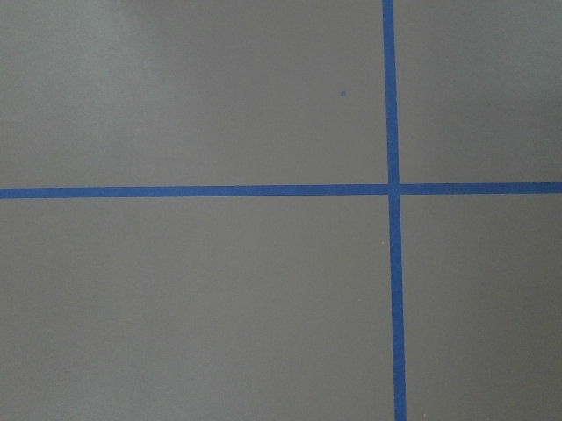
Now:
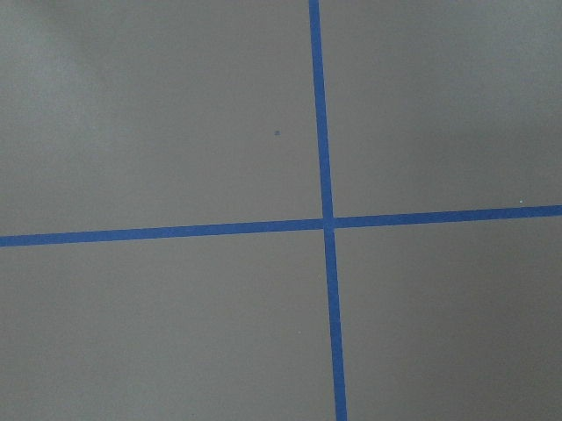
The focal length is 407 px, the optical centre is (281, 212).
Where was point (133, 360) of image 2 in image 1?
[188, 317]
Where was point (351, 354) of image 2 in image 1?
[412, 324]
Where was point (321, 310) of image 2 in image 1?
[383, 277]
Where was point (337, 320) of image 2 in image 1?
[399, 289]
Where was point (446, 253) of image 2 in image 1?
[517, 226]
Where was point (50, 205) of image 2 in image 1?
[111, 159]
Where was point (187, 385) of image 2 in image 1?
[242, 346]
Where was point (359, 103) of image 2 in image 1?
[431, 66]
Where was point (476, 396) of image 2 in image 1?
[541, 375]
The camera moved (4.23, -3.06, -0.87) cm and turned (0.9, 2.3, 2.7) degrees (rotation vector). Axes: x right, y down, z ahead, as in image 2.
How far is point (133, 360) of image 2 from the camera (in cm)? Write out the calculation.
Match in image 1: (188, 317)
Lens distortion: small
Without the rotation = (188, 317) rotated by (-0.9, -2.3, -2.7) degrees = (176, 330)
Shift in x = 176 - 133 = 43 px
Pixels from centre = 176 - 281 = -105 px
Depth = (focal length × move right - pixels from centre × move ahead) / shift = (407 × 4.23 - (-105) × (-0.87)) / 43 = (1721.61 - 91.35) / 43 = 1630.26 / 43 = 37.9 cm
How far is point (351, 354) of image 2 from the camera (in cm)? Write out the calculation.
Match in image 1: (412, 324)
Lens distortion: small
Without the rotation = (412, 324) rotated by (-0.9, -2.3, -2.7) degrees = (400, 324)
Shift in x = 400 - 351 = 49 px
Pixels from centre = 400 - 281 = 119 px
Depth = (focal length × move right - pixels from centre × move ahead) / shift = (407 × 4.23 - 119 × (-0.87)) / 49 = (1721.61 - (-103.53)) / 49 = 1825.14 / 49 = 37.2 cm
